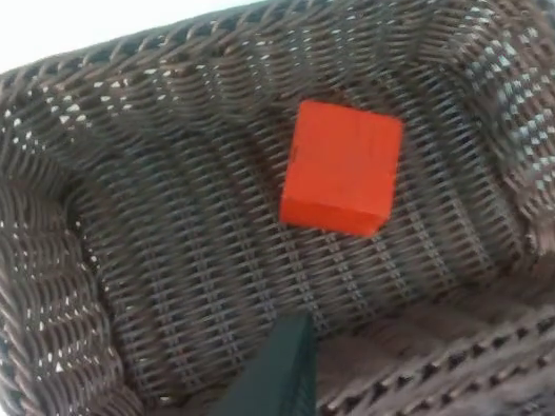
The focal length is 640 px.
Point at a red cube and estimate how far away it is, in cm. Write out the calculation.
Pixel: (342, 166)
Opposite edges: (288, 159), (395, 180)
Size in pixels = sqrt((395 - 288)^2 + (180 - 159)^2) = 109 px
Real size ≈ 4.9 cm
Depth = focal length * real size / size in pixels = 640 * 4.9 / 109 = 28.8 cm
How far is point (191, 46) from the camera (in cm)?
29.2
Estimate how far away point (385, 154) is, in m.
0.30
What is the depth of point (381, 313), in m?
0.33
